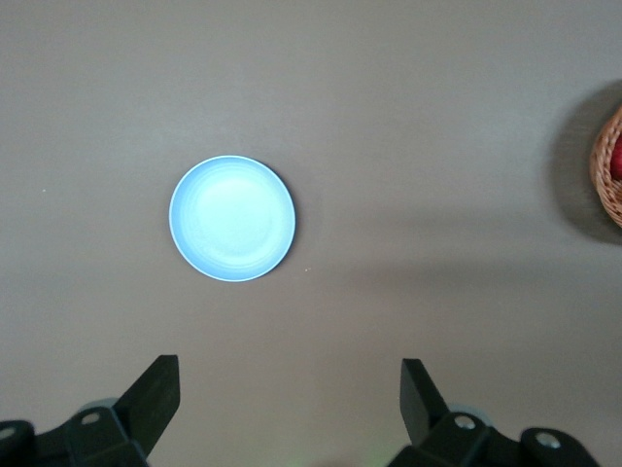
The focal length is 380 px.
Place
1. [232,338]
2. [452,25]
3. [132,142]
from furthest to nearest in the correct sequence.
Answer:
[232,338] > [132,142] > [452,25]

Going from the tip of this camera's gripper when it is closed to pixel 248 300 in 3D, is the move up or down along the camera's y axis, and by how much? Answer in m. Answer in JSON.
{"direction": "down", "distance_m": 0.043}

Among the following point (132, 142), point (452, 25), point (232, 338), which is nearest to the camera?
point (452, 25)

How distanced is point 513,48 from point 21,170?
0.795 m

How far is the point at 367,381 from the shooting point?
651mm

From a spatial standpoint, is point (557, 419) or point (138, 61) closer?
point (138, 61)

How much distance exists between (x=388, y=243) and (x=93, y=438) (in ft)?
1.784

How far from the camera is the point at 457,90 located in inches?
22.35

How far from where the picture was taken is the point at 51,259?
633 millimetres

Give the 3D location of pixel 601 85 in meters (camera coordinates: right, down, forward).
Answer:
(0.430, -0.228, 0.559)

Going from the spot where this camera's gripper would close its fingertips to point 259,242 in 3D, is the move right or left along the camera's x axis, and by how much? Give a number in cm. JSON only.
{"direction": "left", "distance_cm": 7.7}

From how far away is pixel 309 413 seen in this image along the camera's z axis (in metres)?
0.664

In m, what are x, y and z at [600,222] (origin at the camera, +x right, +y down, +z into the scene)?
(0.454, -0.024, 0.593)

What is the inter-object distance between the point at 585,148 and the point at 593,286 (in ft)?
0.733

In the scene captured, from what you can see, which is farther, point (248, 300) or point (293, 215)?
point (248, 300)

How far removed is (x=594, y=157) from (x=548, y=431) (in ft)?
1.974

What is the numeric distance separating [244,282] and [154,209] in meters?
0.189

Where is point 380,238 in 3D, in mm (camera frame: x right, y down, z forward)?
(107, 2, 609)

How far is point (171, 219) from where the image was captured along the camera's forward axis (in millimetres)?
589

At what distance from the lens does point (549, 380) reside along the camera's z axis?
0.639 m

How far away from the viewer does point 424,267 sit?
2.015 feet

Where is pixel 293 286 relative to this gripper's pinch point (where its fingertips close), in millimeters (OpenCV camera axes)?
(-25, 19, 463)

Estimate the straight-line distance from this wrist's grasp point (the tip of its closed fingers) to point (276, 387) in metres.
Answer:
0.536

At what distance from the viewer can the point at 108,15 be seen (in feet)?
1.857

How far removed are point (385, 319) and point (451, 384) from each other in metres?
0.166

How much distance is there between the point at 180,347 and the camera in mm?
652
